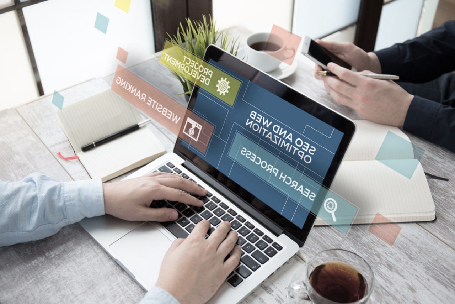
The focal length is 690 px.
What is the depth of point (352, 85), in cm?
142.1
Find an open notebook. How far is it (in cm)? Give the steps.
Pixel: (383, 177)
Edges: (355, 120), (416, 221)
Size in pixels = sqrt((416 - 355)^2 + (221 - 120)^2) = 118 px
True size: about 21.6 cm
Depth = focal length * true size / size in pixels = 690 * 21.6 / 118 = 126.3 cm
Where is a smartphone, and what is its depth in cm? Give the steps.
Pixel: (321, 54)
Edges: (302, 44), (351, 69)
Size in pixels = sqrt((351 - 302)^2 + (69 - 44)^2) = 55 px
True size: about 11.6 cm
Depth = focal length * true size / size in pixels = 690 * 11.6 / 55 = 145.5 cm
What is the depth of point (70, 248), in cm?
118.4
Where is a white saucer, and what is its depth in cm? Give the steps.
Pixel: (277, 71)
Edges: (236, 55), (293, 72)
Size in pixels = sqrt((293 - 236)^2 + (72 - 55)^2) = 59 px
True size: about 13.3 cm
Depth = focal length * true size / size in pixels = 690 * 13.3 / 59 = 155.5 cm
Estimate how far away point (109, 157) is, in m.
1.332
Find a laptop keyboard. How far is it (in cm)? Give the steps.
Pixel: (215, 216)
Edges: (158, 170), (267, 261)
Size in pixels = sqrt((267 - 158)^2 + (261 - 170)^2) = 142 px
True size: about 24.6 cm
Depth = focal length * true size / size in pixels = 690 * 24.6 / 142 = 119.5 cm
